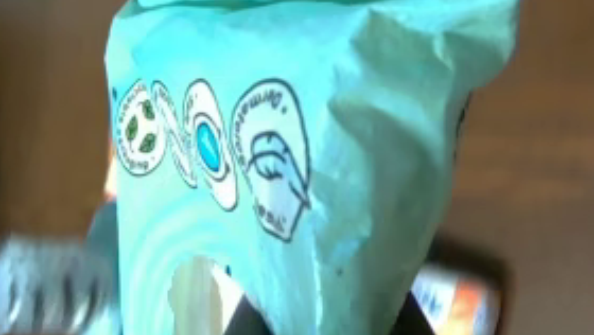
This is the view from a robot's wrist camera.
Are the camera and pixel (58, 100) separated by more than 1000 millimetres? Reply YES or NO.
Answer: NO
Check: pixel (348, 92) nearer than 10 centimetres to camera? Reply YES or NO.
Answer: YES
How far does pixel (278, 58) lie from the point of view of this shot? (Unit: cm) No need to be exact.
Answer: About 9 centimetres from the camera.
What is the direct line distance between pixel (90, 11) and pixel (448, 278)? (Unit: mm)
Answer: I get 395 millimetres.
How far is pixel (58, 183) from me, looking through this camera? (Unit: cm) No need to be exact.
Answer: Roughly 55 centimetres from the viewpoint.
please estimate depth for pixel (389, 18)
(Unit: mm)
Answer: Close to 84 millimetres.
